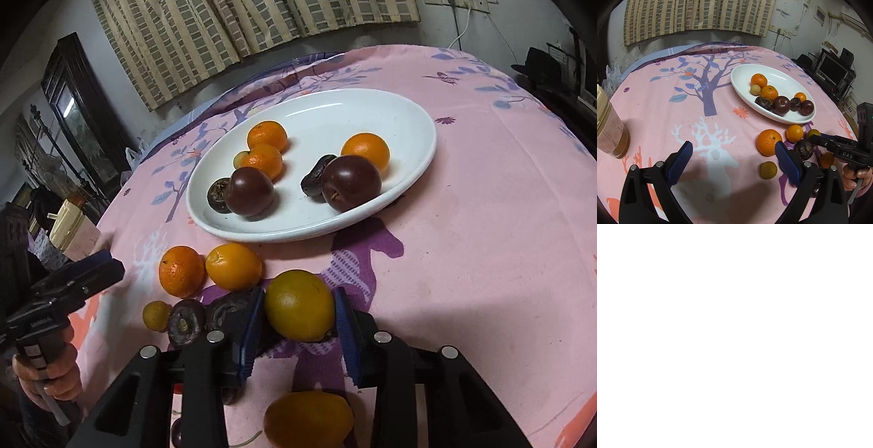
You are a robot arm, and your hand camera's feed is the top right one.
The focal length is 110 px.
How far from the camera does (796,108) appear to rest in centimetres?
23.4

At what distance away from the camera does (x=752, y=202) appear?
0.354 feet

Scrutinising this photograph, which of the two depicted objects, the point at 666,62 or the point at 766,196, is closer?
the point at 766,196

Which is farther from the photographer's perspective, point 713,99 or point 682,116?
point 713,99

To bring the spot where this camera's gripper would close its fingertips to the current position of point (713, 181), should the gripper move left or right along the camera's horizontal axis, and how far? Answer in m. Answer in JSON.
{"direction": "left", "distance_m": 0.028}

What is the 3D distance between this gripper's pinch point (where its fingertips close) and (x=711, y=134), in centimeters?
5.6

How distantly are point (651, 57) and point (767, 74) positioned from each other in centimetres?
48.8

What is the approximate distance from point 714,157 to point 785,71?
48.8 cm

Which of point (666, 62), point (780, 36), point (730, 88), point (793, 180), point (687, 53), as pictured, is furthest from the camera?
point (780, 36)

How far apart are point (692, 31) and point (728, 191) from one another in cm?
110.6

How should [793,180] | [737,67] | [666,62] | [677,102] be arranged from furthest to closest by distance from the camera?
1. [666,62]
2. [737,67]
3. [677,102]
4. [793,180]

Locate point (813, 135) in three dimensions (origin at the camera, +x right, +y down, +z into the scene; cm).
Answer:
(16.0, 4.5, 16.3)

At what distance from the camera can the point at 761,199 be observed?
0.364 ft

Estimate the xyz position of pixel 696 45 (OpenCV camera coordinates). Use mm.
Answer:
(-158, -290, 366)

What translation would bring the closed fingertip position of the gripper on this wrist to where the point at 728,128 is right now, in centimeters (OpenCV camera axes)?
(-0.9, -0.8, 5.3)

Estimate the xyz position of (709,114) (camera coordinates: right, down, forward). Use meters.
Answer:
(-0.047, 0.001, 0.200)

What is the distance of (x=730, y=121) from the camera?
0.638 ft

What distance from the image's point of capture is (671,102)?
0.200m

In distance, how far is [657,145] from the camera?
13.6 centimetres

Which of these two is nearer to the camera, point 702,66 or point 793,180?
point 793,180

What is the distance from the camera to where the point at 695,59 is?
35.4cm

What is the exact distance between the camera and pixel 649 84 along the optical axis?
22.6 centimetres

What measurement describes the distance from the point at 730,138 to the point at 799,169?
0.126 metres

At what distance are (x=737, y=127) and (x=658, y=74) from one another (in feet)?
1.001

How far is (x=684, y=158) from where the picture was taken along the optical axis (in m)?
0.087

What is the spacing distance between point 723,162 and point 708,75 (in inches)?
9.69

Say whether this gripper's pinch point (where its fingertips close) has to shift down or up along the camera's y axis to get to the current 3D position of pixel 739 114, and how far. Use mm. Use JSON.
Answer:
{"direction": "up", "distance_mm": 34}
